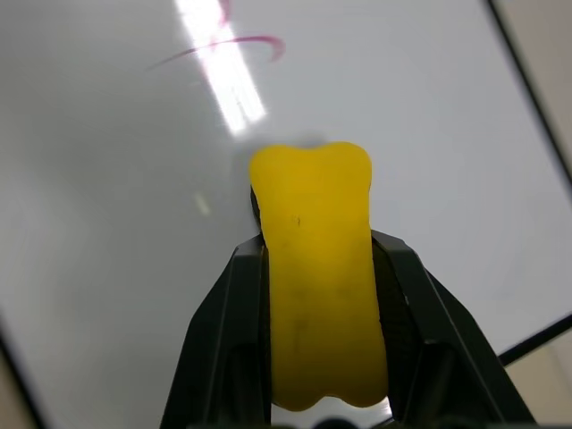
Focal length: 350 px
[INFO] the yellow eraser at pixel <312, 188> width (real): 2.4 centimetres
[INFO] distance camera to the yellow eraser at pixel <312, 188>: 9.0 centimetres
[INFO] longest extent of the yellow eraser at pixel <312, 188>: 5.9 centimetres
